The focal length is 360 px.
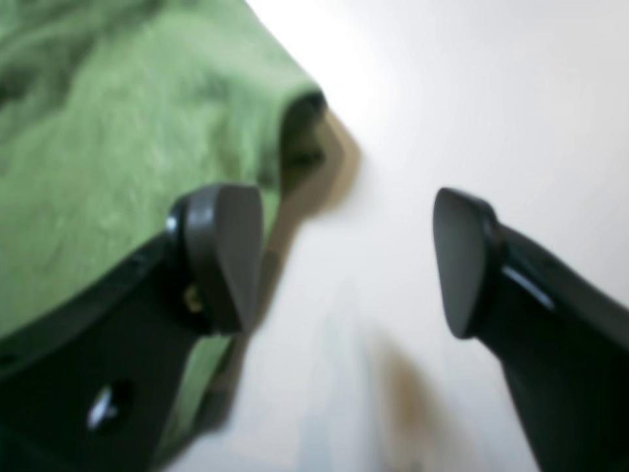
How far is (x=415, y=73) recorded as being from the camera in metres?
0.173

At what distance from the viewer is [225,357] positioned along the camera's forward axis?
7.88 inches

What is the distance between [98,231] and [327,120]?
0.161m

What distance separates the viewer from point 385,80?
17.7 centimetres

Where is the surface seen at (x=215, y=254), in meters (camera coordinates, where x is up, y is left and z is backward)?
(-0.004, 0.021, -0.079)

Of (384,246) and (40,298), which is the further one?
(40,298)

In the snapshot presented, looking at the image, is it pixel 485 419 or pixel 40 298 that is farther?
pixel 40 298

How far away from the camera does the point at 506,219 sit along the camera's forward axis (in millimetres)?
162

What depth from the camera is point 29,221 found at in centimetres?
25.6

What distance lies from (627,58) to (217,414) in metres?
0.267

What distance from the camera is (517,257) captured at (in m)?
0.074

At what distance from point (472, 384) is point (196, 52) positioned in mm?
226

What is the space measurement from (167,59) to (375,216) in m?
0.151

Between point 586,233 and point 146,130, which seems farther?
point 146,130

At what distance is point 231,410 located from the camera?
0.653ft

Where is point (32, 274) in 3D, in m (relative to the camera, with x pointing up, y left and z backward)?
(-0.026, 0.186, -0.254)

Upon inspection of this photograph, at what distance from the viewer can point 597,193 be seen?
0.496ft

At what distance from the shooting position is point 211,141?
0.203m

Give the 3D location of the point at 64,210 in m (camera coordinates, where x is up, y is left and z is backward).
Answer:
(0.017, 0.161, -0.247)

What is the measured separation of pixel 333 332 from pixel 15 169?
0.243 m

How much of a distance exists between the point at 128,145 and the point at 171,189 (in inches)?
1.83
